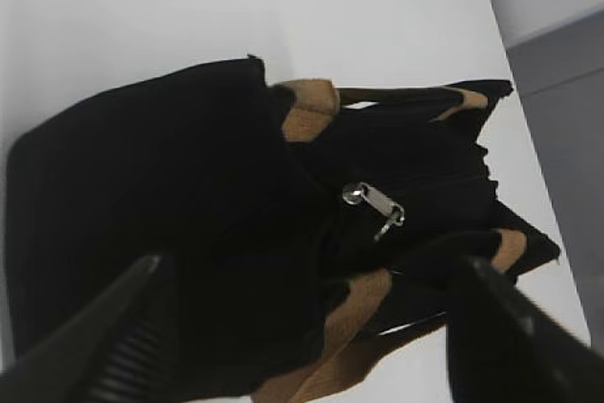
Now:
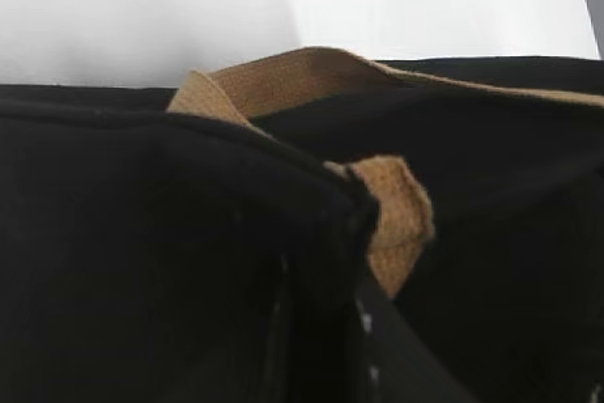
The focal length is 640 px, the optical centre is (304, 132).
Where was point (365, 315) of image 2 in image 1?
on the gripper
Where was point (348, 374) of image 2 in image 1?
on the gripper
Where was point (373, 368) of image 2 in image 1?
on the gripper
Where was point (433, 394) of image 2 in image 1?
on the gripper
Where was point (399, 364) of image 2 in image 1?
on the gripper
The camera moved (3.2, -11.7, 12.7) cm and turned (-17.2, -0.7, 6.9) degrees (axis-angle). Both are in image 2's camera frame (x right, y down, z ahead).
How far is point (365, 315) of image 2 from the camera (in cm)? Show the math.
In image 1: it moves with the camera, so can't triangulate
Estimated depth ≈ 8.2 cm
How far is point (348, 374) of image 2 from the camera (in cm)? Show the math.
In image 1: it moves with the camera, so can't triangulate
Estimated depth ≈ 7.9 cm
